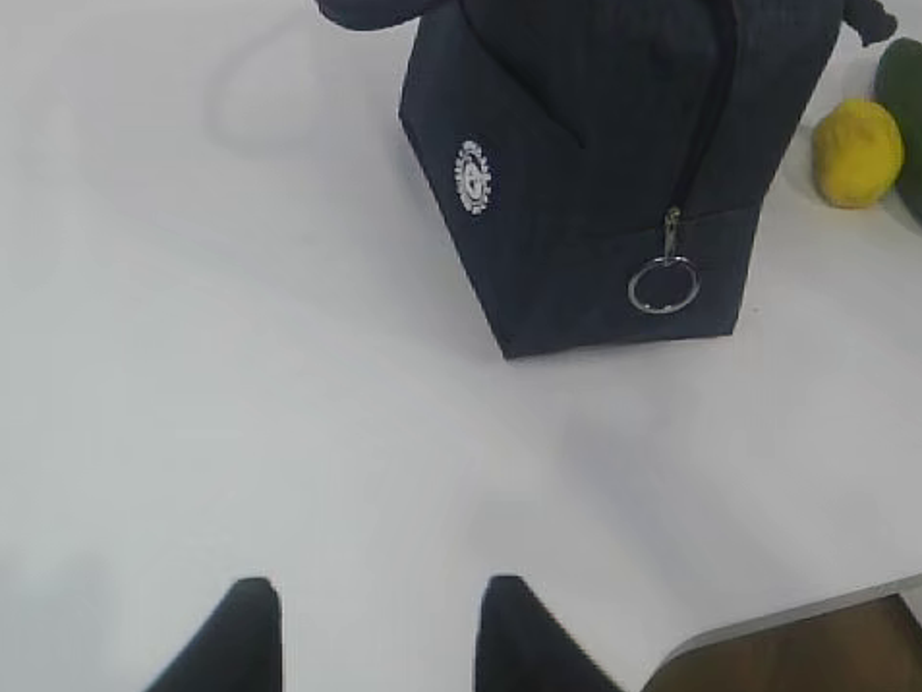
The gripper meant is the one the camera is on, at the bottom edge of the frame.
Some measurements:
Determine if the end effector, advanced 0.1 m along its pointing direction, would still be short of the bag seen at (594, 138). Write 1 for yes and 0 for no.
1

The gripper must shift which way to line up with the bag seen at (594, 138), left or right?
I'm going with right.

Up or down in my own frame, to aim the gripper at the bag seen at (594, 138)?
Move up.

